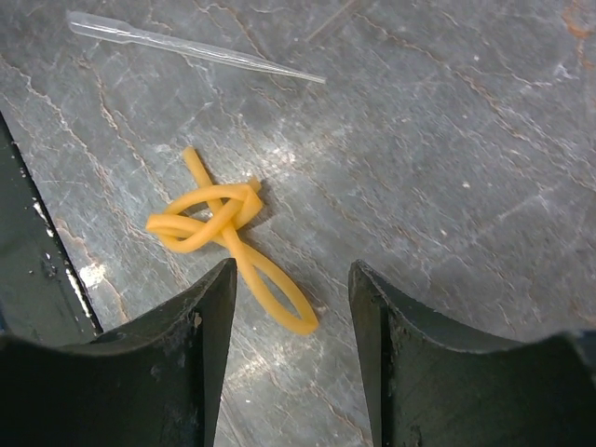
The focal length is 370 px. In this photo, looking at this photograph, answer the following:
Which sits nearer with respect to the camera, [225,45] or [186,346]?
[186,346]

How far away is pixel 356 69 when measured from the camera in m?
0.19

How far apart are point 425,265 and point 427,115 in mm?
76

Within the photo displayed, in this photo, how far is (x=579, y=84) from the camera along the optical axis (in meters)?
0.17

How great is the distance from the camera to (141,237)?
0.21 meters

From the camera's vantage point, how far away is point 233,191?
0.18 m

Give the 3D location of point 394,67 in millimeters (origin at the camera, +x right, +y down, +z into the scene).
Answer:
(50, -81, 186)

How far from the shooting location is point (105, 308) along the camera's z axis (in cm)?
21.5

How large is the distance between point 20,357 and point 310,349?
0.555ft

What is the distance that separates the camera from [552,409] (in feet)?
0.13

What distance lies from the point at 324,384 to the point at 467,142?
14.4cm

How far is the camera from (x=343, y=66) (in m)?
0.19

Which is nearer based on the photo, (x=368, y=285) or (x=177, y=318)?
(x=177, y=318)

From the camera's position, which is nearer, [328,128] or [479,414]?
[479,414]

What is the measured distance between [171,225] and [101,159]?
70mm

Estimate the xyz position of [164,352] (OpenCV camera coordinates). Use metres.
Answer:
(-0.025, 0.024, 0.068)

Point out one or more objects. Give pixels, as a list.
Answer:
- thin clear dropper (186, 47)
- knotted tan rubber band (223, 228)

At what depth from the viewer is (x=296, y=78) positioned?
0.20m
